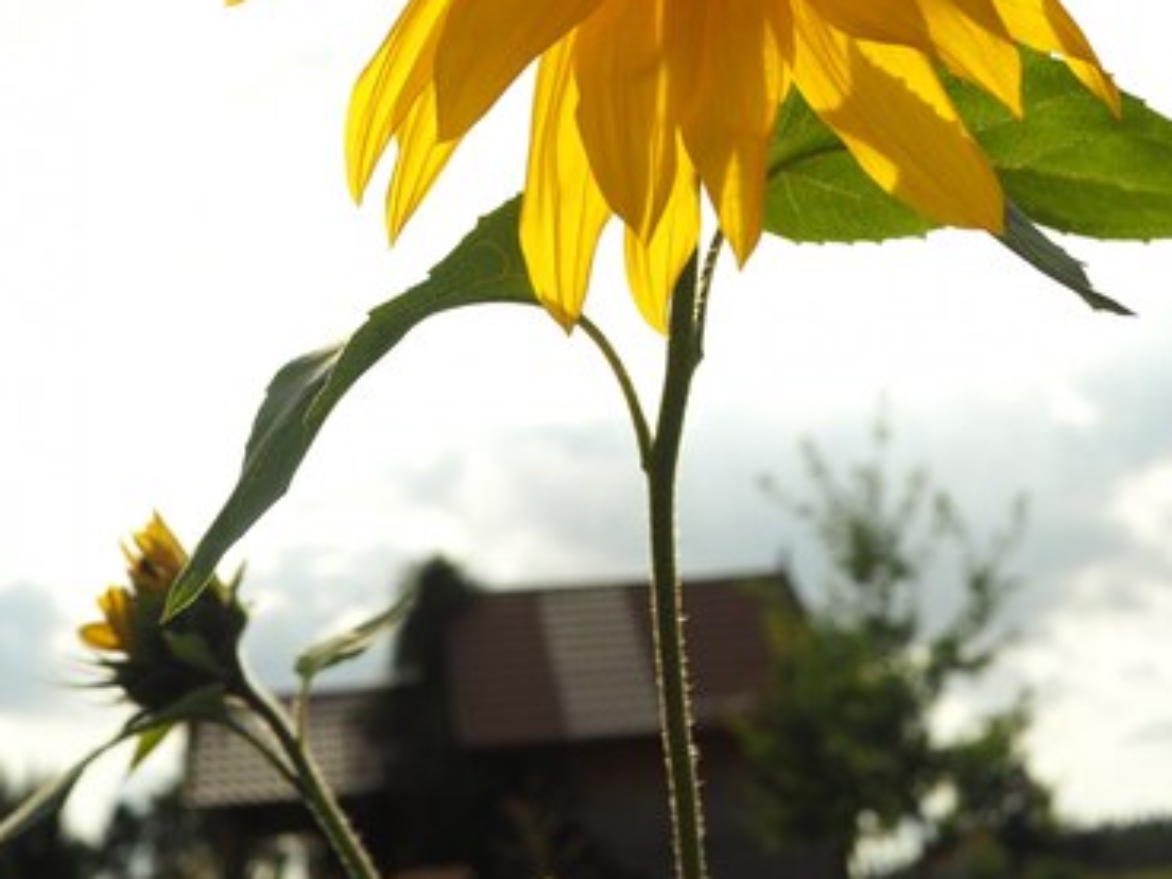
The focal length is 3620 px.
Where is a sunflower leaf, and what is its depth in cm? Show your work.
Position in the image: (339, 374)
Edge pixels: (167, 613), (520, 205)
Apparent size = √((520 - 167)² + (613 - 205)²) = 540 px
Physical size ≈ 6.8 cm
Distance = focal length · physical size / apparent size = 3620 · 6.8 / 540 = 45.6 cm
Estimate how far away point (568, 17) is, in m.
0.468
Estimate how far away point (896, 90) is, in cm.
45.5
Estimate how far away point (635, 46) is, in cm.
47.0
